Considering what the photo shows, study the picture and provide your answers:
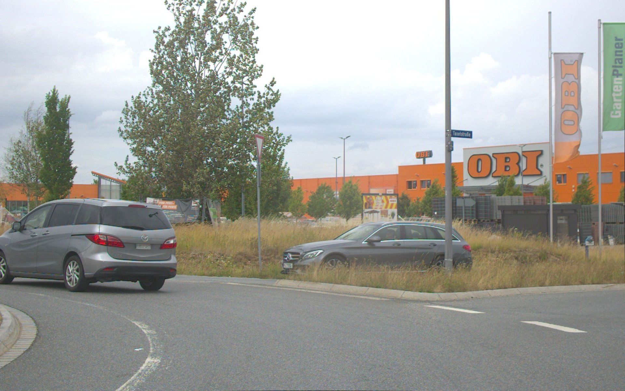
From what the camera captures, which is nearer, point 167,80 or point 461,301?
point 461,301

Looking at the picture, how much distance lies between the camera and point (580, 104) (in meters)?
43.7

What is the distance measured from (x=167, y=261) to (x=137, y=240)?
0.69 metres

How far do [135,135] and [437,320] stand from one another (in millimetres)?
32247

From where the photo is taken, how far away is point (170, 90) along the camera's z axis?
4765cm

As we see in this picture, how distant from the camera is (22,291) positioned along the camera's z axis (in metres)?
19.6

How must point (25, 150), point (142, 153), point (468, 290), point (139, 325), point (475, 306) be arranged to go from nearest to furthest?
1. point (139, 325)
2. point (475, 306)
3. point (468, 290)
4. point (142, 153)
5. point (25, 150)

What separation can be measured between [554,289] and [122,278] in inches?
345

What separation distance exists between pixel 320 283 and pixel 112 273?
504cm

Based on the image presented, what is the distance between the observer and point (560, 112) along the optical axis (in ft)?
144

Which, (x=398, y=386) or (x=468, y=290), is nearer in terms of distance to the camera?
(x=398, y=386)

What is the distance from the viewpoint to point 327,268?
73.5ft

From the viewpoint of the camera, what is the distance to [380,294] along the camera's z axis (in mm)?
20058

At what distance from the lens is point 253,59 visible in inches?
1769

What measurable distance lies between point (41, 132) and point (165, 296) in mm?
39870

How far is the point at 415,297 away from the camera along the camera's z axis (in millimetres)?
19105

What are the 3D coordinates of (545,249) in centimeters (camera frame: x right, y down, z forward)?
(793, 195, 3766)

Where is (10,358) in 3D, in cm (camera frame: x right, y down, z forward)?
(-283, 157, 1054)

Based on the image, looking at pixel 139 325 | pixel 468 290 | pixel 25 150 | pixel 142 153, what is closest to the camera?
pixel 139 325

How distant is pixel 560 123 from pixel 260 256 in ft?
54.8

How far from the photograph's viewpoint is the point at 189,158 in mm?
47157

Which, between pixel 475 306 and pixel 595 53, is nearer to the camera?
pixel 475 306

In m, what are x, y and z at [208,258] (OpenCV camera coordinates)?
(-2.88, 1.89, 31.69)
